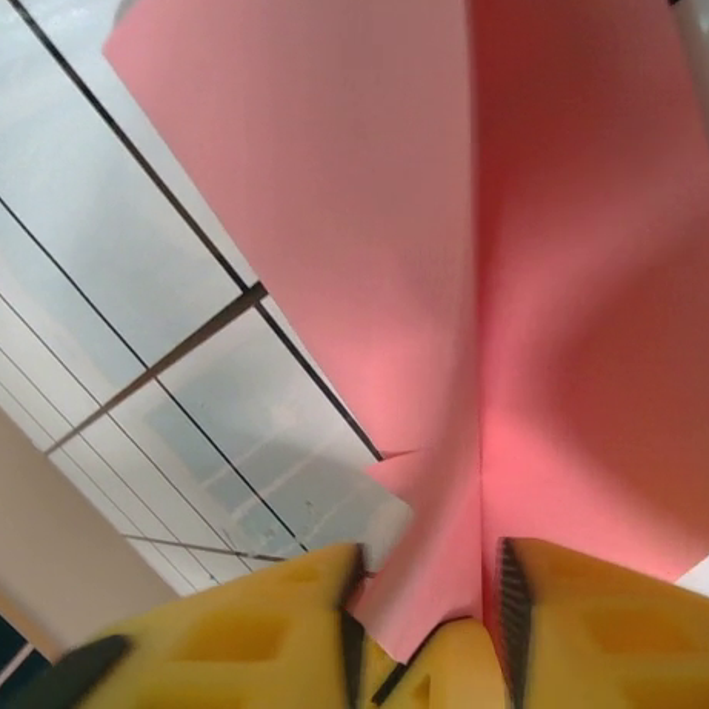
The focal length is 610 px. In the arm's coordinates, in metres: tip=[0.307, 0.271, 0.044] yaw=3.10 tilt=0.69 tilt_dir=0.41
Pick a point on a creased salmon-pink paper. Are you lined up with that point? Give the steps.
Creased salmon-pink paper: at (454, 163)
Spot straight below the gripper: (524, 451)
Gap right in the picture ≈ -0.017 m
Gap up in the picture ≈ 0.050 m
Picture right, in the arm's axes = (cos(yaw), sin(yaw)) = (cos(3.10), sin(3.10)) = (-0.999, 0.042)
Picture up, in the arm's axes = (-sin(yaw), cos(yaw)) = (-0.042, -0.999)
Move = gap right * picture right + gap up * picture up = -0.017 * (-0.999, 0.042) + 0.050 * (-0.042, -0.999) = (0.015, -0.051) m
Target = tip + move = (0.307, 0.271) + (0.015, -0.051) = (0.322, 0.220) m
Length of the move = sqrt(0.015^2 + (-0.051)^2) = 0.053 m
Lined up (within 0.02 m)? 0.053 >= 0.02, so no
